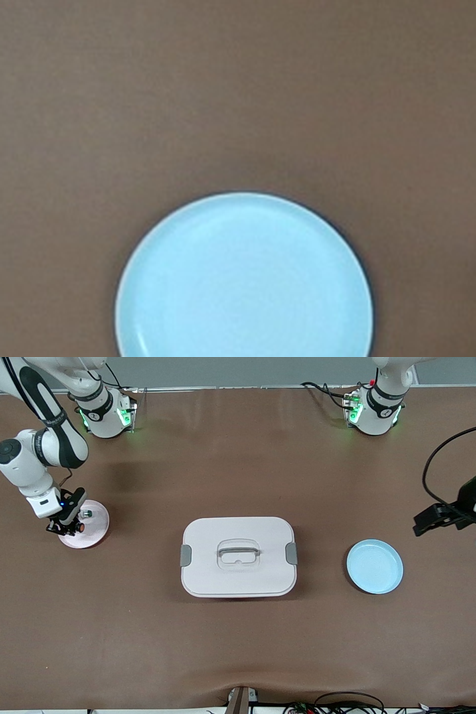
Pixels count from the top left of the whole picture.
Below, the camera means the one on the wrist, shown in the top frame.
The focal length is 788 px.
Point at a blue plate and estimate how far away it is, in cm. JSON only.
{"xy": [248, 317], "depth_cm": 58.8}
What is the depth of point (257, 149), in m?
0.579
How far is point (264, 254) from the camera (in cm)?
58.2
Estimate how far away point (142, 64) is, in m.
0.567
